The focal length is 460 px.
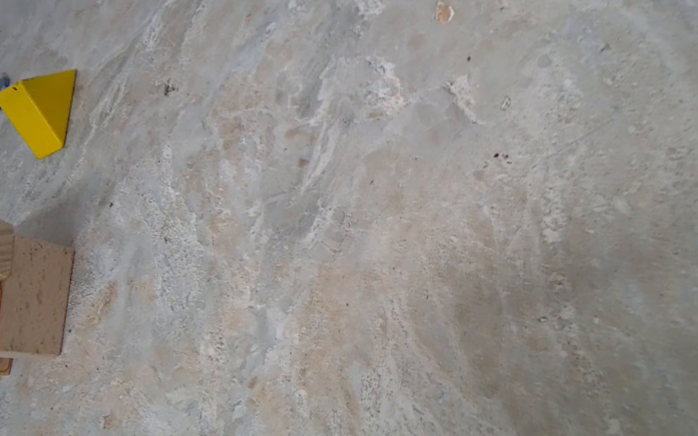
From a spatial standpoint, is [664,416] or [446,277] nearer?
[664,416]

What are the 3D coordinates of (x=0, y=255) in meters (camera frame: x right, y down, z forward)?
(-0.176, 0.020, 0.278)

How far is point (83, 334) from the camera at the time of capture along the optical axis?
0.916 ft

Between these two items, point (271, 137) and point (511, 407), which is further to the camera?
point (271, 137)

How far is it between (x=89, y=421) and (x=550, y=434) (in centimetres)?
23.2

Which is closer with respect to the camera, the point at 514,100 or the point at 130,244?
the point at 514,100

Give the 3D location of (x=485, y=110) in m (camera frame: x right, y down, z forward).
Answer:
(0.054, -0.038, 0.177)

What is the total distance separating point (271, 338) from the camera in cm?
20.3

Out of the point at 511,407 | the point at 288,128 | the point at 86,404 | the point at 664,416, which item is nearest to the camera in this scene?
the point at 664,416

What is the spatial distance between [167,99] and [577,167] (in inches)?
9.49

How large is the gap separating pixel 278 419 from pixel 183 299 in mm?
83

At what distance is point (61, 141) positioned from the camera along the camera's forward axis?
0.351 m

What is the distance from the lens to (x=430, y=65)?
199 millimetres

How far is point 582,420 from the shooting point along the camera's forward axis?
124 millimetres

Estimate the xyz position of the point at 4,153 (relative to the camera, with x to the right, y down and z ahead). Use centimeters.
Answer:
(-24.6, -4.2, 40.1)

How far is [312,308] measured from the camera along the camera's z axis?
0.641ft

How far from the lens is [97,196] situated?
313 mm

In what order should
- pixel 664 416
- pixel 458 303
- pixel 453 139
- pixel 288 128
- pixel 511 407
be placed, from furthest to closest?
pixel 288 128 > pixel 453 139 > pixel 458 303 > pixel 511 407 > pixel 664 416

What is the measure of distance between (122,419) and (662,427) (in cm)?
23.7

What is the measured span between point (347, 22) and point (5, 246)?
210 mm

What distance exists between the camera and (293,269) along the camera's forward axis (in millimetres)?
208

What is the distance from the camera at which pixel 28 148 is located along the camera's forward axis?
383 millimetres

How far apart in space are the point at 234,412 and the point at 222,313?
0.043 meters
